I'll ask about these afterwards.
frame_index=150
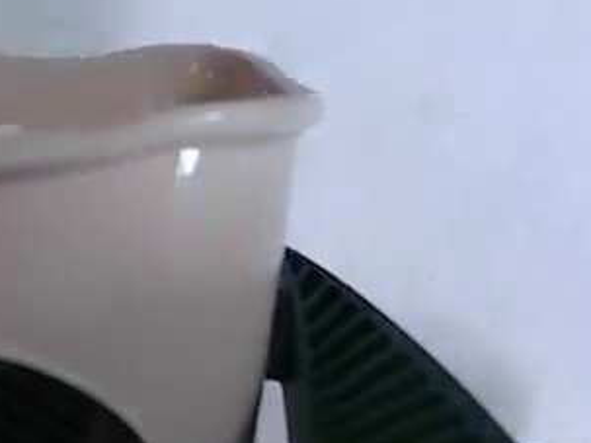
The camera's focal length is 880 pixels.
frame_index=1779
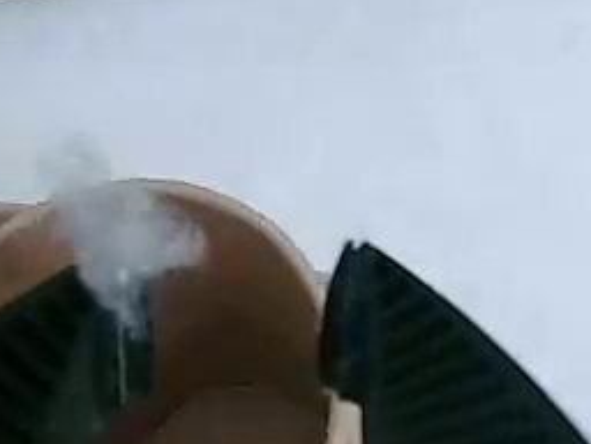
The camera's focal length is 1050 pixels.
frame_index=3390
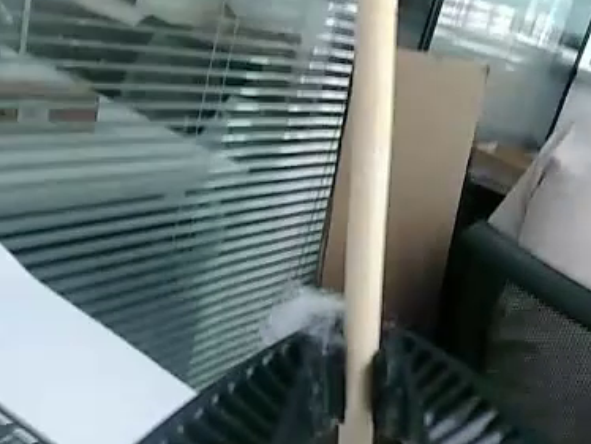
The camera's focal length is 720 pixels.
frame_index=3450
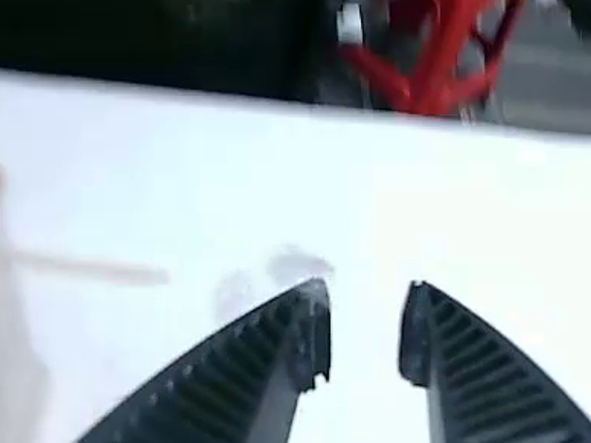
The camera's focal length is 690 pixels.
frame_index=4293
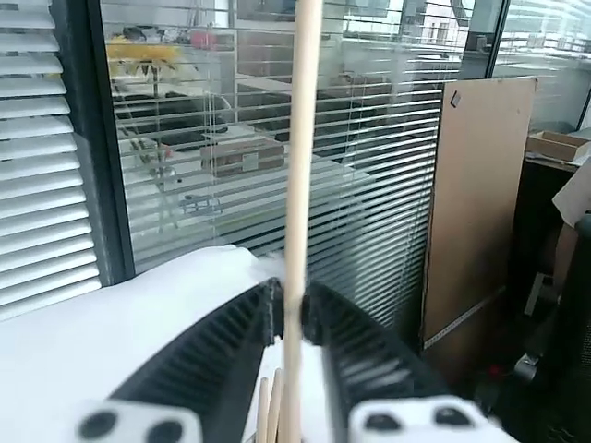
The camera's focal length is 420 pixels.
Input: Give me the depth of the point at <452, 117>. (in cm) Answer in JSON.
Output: {"answer_cm": 89.7}
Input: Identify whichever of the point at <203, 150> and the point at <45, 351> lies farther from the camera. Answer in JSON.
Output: {"answer": "point at <203, 150>"}
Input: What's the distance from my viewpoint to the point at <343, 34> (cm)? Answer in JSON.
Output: {"answer_cm": 77.5}
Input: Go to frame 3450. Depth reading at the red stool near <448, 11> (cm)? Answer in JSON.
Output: {"answer_cm": 109.6}
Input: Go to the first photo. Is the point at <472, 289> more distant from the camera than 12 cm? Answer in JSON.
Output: {"answer": true}
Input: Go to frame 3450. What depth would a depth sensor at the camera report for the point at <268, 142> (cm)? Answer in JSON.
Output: {"answer_cm": 48.9}
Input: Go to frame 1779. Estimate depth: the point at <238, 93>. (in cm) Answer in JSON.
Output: {"answer_cm": 39.0}
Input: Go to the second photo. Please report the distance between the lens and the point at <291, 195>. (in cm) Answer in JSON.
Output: {"answer_cm": 37.3}
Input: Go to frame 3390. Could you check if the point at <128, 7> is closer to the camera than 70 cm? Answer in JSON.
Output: {"answer": false}
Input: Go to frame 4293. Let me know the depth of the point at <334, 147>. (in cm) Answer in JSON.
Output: {"answer_cm": 84.4}
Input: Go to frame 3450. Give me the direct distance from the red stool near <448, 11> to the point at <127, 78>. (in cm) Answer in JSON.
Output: {"answer_cm": 61.0}
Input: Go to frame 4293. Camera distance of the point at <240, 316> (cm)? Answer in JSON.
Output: {"answer_cm": 10.9}
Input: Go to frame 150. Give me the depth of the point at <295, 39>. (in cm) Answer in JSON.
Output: {"answer_cm": 21.0}
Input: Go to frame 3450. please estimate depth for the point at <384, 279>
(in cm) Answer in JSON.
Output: {"answer_cm": 43.9}
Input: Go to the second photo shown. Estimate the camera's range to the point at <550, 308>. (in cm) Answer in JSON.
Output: {"answer_cm": 34.6}
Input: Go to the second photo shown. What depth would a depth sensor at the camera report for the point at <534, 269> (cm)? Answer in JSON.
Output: {"answer_cm": 35.1}
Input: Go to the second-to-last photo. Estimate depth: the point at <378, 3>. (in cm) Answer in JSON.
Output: {"answer_cm": 136.2}
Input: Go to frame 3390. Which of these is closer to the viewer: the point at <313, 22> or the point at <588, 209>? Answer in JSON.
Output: {"answer": "point at <588, 209>"}
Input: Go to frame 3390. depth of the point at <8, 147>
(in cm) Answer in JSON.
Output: {"answer_cm": 85.9}
